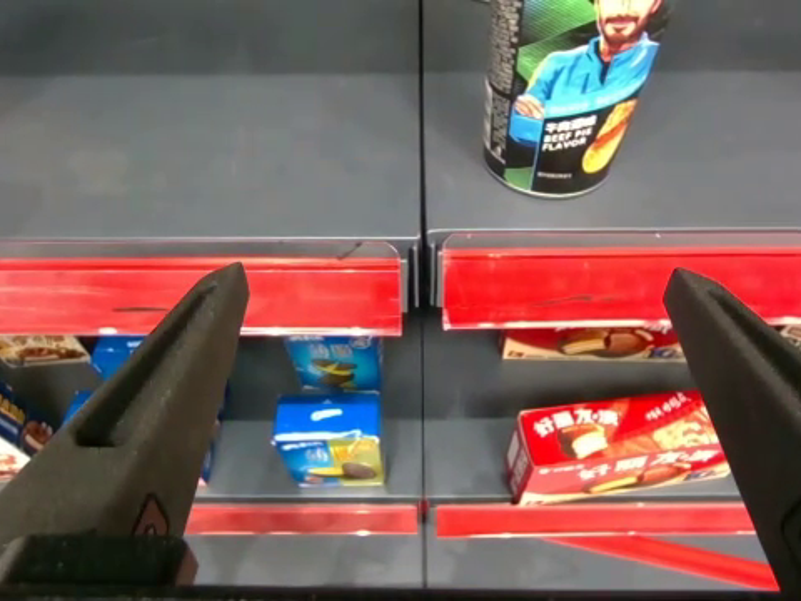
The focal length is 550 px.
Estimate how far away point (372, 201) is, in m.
0.273
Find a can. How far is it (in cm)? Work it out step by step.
Location: (574, 47)
Opposite edges: (485, 93), (635, 100)
Size in the image = √((635 - 485)² + (100 - 93)²) = 150 px
Physical size ≈ 6.6 cm
Distance from the camera = focal length · physical size / size in the image = 550 · 6.6 / 150 = 24.2 cm
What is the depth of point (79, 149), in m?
0.296
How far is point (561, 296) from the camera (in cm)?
27.3
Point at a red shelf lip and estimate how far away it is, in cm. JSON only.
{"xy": [329, 294], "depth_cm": 26.2}
